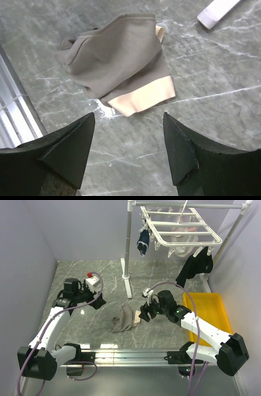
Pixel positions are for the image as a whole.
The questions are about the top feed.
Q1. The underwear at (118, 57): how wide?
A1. 14 cm

